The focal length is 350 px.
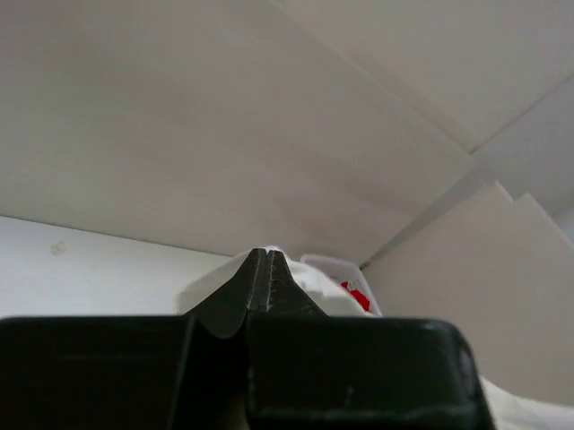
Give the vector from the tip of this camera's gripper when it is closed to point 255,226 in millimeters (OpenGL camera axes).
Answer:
(-55, -2, -697)

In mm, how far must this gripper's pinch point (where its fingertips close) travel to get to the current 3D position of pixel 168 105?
488

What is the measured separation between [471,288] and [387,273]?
248 millimetres

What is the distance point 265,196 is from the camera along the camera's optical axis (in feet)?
2.56

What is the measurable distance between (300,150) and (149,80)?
31.1cm

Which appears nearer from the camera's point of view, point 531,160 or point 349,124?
point 349,124

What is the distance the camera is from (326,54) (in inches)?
22.56

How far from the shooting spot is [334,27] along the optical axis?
1.794 feet

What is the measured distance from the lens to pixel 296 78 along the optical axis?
0.59 m

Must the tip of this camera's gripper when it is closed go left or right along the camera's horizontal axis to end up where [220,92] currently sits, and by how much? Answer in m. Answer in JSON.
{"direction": "left", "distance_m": 0.092}

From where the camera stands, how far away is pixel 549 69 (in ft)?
2.39

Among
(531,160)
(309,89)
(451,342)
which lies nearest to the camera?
(451,342)

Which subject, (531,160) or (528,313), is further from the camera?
(531,160)

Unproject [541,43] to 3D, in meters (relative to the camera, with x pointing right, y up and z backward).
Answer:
(0.506, 0.339, -0.676)

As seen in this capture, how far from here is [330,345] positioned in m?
0.03

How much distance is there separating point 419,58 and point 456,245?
1.716ft

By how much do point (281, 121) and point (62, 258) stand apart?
1.538ft

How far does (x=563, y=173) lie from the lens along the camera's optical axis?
1.03m

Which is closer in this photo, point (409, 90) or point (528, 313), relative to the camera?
point (409, 90)

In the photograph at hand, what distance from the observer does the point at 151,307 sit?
68.3 cm

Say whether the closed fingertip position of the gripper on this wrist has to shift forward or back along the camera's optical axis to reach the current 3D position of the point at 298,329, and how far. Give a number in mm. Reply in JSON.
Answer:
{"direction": "back", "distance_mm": 116}

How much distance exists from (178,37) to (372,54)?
32.2 cm

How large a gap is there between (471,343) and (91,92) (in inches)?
37.66

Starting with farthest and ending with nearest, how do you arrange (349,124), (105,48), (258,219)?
(258,219)
(349,124)
(105,48)

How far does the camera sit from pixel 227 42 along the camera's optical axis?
0.51 metres

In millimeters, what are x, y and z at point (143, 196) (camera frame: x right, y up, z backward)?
(-267, 42, -685)

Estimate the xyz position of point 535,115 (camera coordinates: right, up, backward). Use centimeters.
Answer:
(60.3, 24.4, -82.1)
